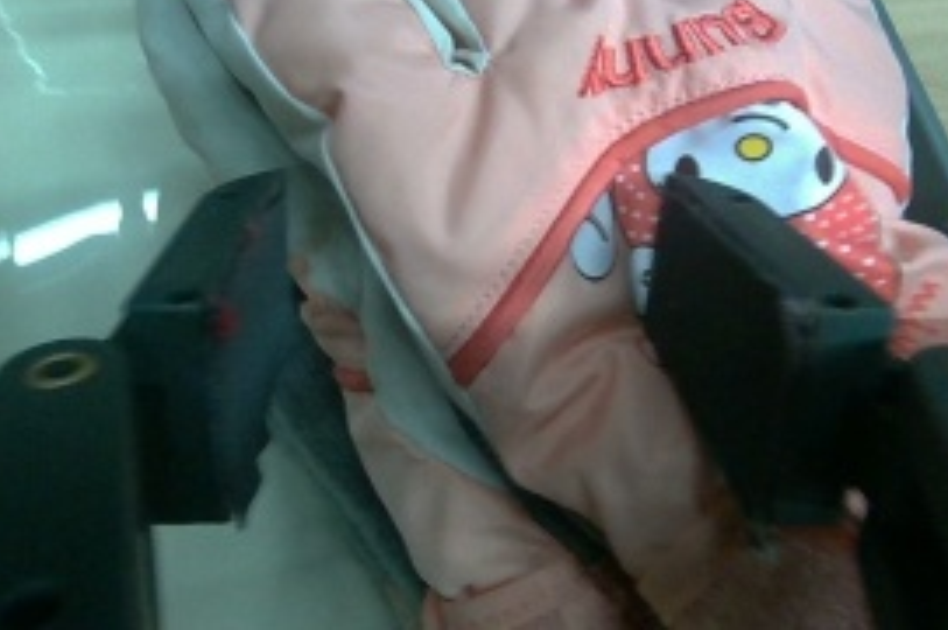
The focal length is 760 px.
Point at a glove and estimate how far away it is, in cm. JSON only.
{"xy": [519, 12], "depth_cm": 9.3}
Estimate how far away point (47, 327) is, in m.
0.16
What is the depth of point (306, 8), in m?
0.09
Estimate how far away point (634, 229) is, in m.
0.09
